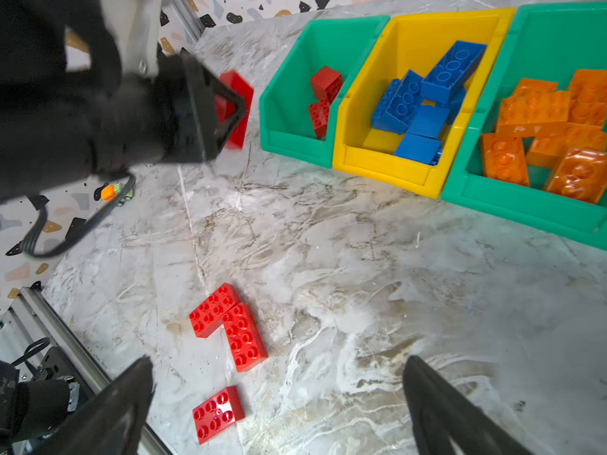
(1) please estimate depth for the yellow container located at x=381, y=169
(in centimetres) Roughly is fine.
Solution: 29 cm
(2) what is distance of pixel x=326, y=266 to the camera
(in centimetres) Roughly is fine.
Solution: 31 cm
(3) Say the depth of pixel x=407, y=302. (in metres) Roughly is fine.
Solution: 0.27 m
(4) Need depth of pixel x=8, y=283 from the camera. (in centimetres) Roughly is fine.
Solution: 47 cm
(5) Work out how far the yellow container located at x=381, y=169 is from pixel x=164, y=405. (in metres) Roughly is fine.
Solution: 0.37 m
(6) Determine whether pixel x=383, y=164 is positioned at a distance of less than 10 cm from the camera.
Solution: No
